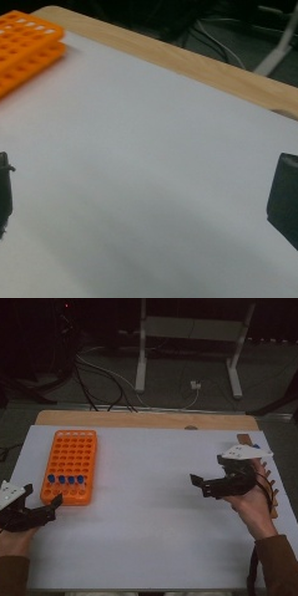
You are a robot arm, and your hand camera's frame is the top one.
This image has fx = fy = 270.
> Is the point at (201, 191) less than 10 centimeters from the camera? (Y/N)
N.
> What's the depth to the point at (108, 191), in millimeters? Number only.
274
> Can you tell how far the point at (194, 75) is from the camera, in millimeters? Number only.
442
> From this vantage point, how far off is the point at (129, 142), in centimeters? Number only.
31.8
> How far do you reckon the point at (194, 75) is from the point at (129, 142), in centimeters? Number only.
19.0
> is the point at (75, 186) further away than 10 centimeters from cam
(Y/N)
Y.
